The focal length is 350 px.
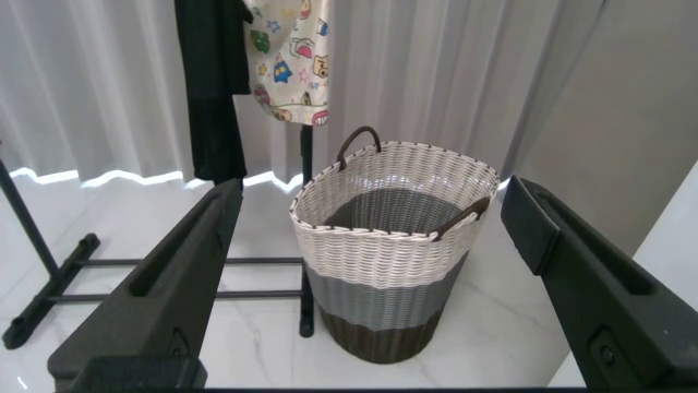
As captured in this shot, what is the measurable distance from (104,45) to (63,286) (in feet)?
2.621

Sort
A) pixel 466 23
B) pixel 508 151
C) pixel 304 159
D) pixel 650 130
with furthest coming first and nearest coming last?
pixel 508 151
pixel 466 23
pixel 650 130
pixel 304 159

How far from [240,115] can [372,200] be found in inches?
28.10

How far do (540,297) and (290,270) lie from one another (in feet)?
2.672

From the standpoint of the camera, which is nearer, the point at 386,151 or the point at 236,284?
the point at 386,151

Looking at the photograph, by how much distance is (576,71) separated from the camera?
1.320 meters

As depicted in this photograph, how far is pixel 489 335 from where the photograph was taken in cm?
100.5

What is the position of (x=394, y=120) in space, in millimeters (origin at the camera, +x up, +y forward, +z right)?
(318, 1461, 201)

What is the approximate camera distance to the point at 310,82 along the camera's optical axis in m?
0.680

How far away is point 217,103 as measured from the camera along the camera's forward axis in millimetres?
706

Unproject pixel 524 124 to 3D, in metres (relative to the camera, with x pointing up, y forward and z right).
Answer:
(0.312, 1.509, 0.765)

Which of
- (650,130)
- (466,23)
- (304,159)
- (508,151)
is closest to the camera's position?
(304,159)

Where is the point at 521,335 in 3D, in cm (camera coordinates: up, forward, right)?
(-39.8, 101.6, 51.0)

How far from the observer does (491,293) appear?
1.137 metres

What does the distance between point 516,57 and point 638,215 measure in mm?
698

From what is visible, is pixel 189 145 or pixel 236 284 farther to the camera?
pixel 189 145

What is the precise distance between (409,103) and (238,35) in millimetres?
926

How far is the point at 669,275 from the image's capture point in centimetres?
37.2

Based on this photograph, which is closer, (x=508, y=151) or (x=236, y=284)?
(x=236, y=284)

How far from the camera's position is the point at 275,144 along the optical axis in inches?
59.14

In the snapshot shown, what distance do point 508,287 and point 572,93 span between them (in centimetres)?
78.4

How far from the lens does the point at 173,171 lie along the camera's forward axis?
1.493 m

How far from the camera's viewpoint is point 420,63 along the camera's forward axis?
4.369 ft
